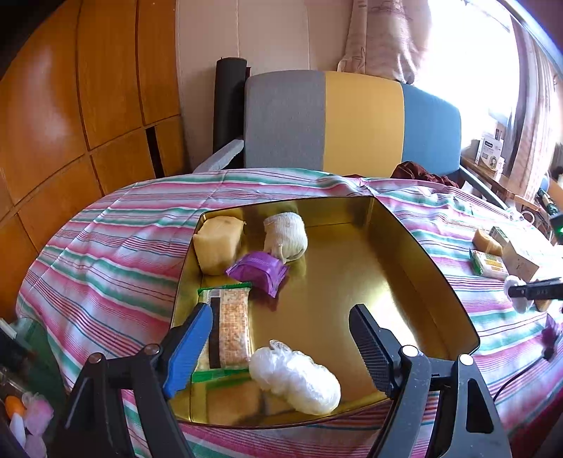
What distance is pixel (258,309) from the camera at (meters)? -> 0.234 m
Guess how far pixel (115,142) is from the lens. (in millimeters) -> 651 mm
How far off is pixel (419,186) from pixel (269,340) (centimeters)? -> 51.4 cm
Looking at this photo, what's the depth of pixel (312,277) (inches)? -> 10.6 in
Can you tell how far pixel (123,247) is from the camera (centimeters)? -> 32.6 cm
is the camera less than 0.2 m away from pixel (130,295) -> no
